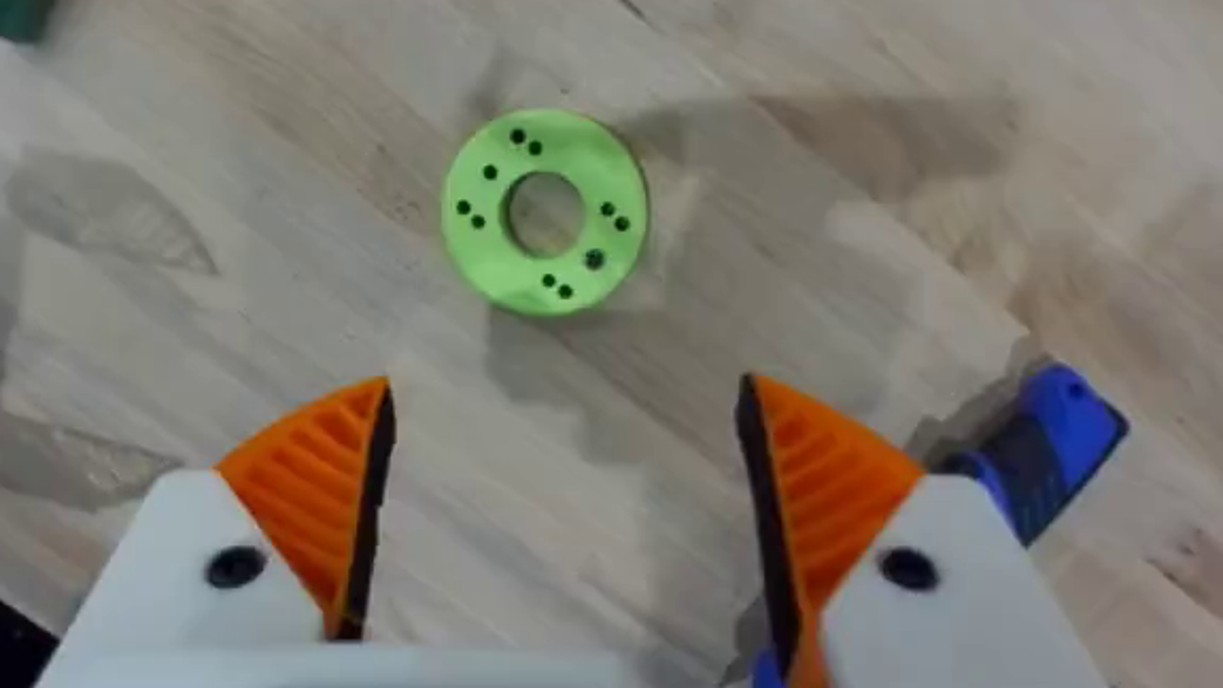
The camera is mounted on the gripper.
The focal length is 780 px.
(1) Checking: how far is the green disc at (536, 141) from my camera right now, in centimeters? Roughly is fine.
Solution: 33 cm.
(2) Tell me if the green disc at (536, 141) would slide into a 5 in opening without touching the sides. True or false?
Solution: True.
